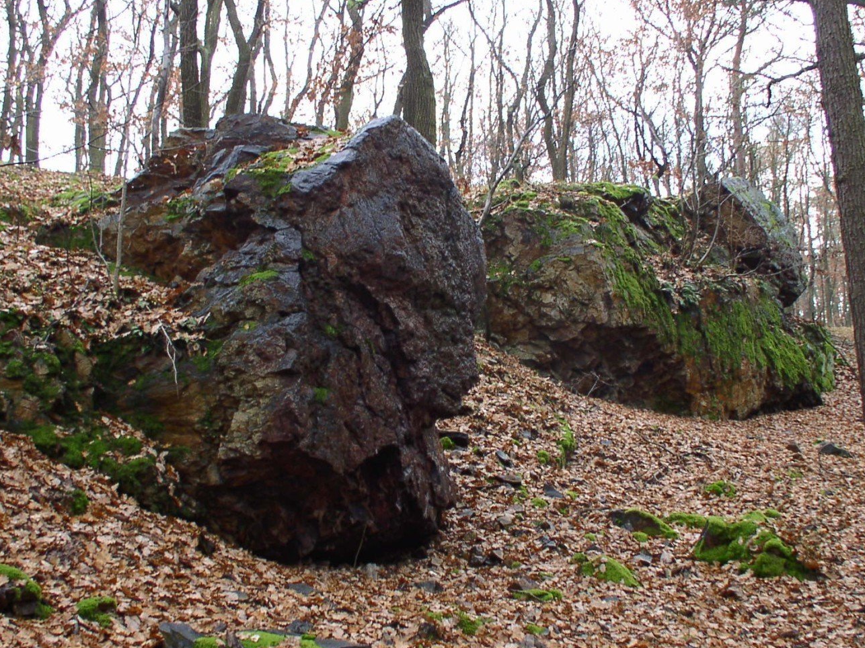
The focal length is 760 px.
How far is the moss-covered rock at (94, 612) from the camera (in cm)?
481.6
